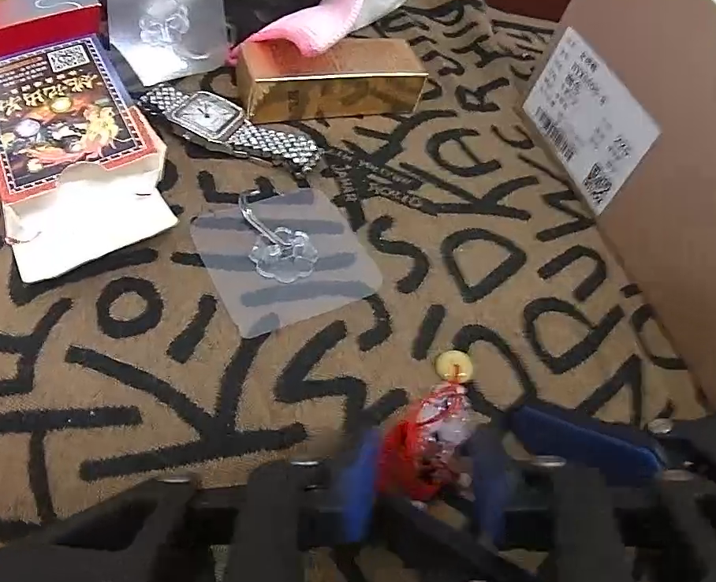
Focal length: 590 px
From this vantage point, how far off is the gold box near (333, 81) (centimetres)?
24.0 centimetres.
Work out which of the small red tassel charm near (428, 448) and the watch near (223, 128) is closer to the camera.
The small red tassel charm.
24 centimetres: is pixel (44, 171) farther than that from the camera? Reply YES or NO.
NO.
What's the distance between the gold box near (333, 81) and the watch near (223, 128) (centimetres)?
5.1 centimetres.
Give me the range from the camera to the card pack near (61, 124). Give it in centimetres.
19.2 centimetres.
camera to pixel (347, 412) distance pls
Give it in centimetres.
17.2 centimetres.
